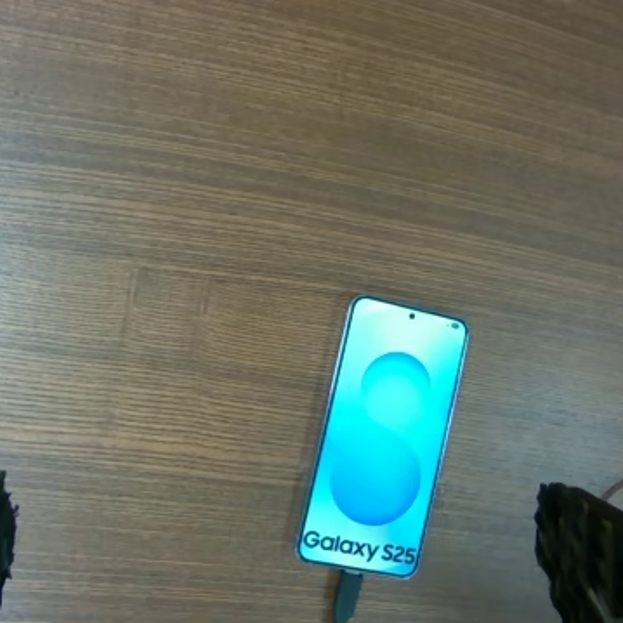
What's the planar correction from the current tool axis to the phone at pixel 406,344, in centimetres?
Right 6.7cm and down 7.9cm
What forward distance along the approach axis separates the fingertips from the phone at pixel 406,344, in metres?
Around 0.201m
